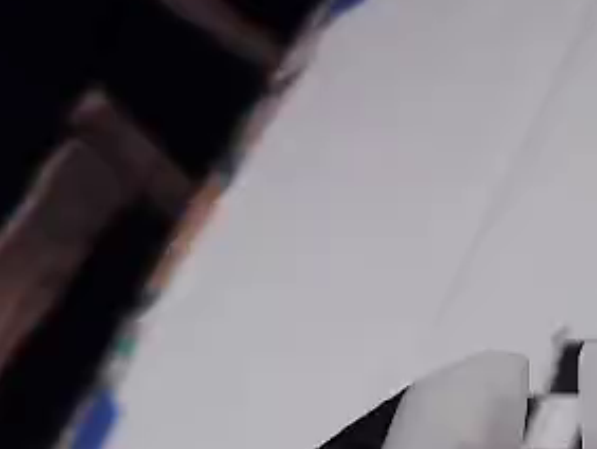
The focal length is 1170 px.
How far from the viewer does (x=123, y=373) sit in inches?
24.91

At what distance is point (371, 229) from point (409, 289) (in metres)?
0.061

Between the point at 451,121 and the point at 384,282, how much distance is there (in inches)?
3.45

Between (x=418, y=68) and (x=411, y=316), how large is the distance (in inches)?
7.00

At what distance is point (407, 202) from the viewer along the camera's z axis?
50.5cm

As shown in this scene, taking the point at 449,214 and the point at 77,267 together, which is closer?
the point at 449,214

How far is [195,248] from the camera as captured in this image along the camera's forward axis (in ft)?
2.167

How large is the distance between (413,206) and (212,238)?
183 mm

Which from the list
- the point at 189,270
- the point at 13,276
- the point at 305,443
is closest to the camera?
the point at 305,443

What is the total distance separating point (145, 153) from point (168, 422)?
0.680 feet

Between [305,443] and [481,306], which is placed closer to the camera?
[481,306]

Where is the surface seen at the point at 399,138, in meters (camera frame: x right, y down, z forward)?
(0.047, -0.040, 0.548)

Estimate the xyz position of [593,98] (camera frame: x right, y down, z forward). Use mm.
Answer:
(114, -49, 441)

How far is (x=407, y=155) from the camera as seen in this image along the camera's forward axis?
531 mm

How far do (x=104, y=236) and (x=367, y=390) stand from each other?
322mm

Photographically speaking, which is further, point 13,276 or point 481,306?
point 13,276

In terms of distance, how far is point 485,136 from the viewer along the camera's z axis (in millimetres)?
487

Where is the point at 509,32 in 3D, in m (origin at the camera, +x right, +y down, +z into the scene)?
(0.098, -0.089, 0.533)

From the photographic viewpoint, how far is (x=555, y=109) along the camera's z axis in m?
0.458

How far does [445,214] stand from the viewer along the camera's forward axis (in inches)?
18.62

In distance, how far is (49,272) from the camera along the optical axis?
28.04 inches

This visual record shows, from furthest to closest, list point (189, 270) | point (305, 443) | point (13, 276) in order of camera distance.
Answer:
point (13, 276) > point (189, 270) > point (305, 443)

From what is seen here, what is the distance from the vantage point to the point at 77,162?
70.6cm
